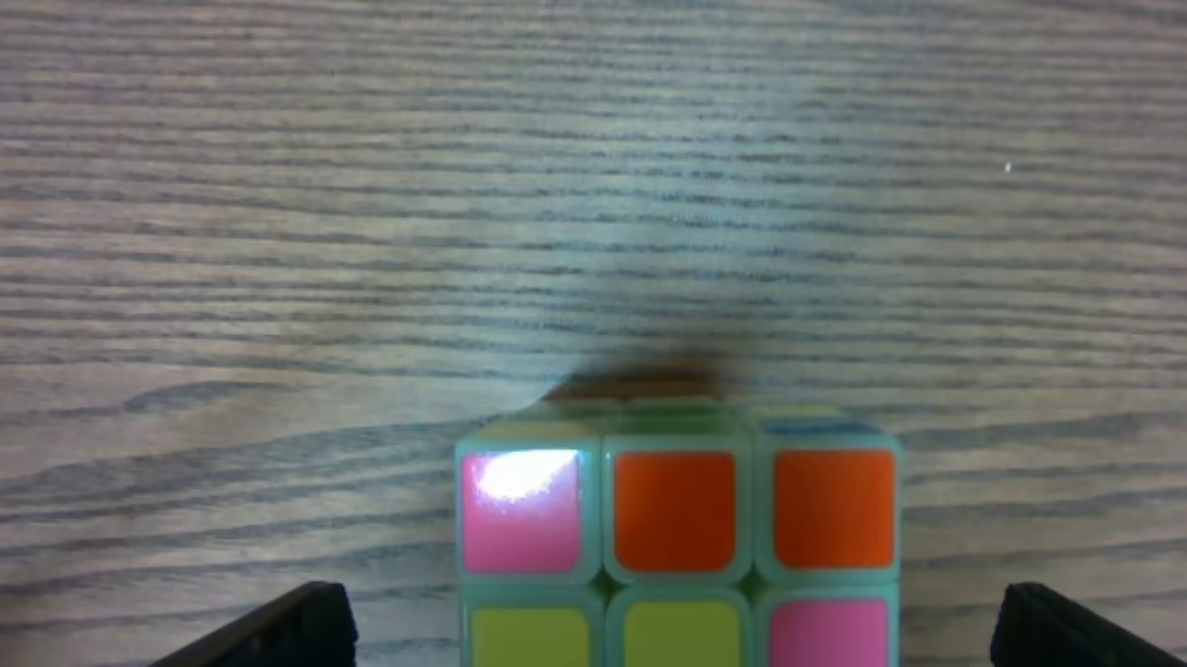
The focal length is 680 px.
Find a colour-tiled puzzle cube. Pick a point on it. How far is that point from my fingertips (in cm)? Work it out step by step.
Where the fingertips would meet: at (661, 623), depth ≈ 9.5 cm
Colour-tiled puzzle cube: at (680, 532), depth ≈ 8.3 cm
Forward = object depth − fingertip depth = 8.3 − 9.5 = -1.2 cm
Right of the fingertips ≈ 0.2 cm
Down from the fingertips ≈ -1.6 cm
Distance = √(forward² + right² + down²) = √((-1.2)² + 0.2² + (-1.6)²) = 2.0 cm
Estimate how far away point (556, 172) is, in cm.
13.6
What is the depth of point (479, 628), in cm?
8.3
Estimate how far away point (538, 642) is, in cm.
8.4
